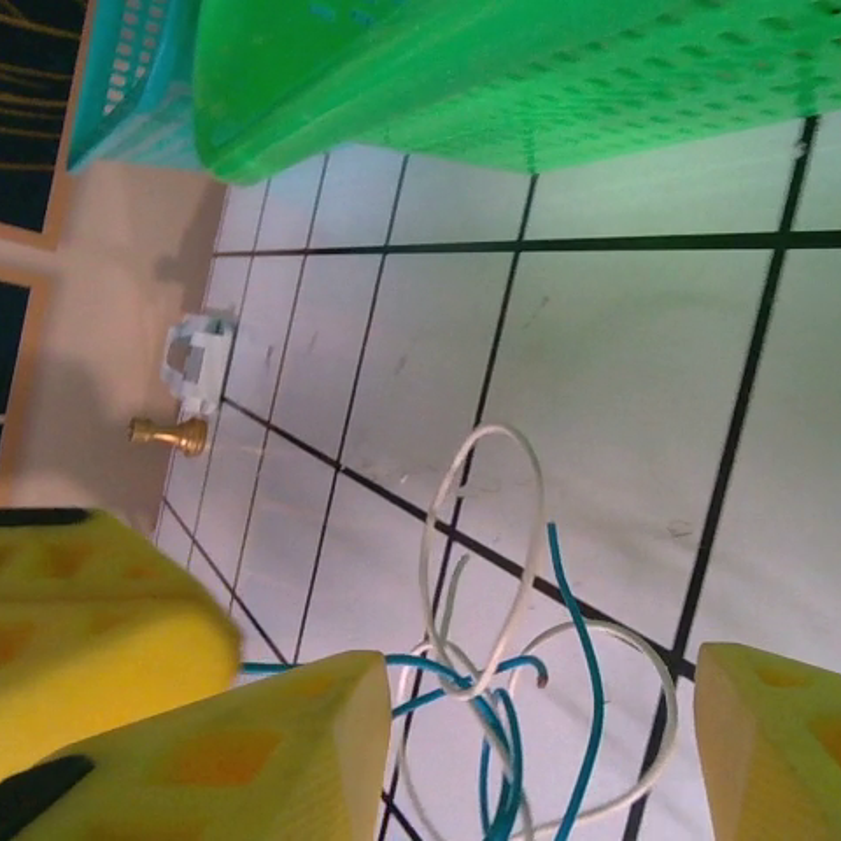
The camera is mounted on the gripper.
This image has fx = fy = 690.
- To drop the teal basket at pixel (135, 91) out of the shot soonest, which way should the camera pan, right or left?
- right
- Would you need to subtract from the teal basket at pixel (135, 91)'s x-coordinate to reach the centre's x?
- no
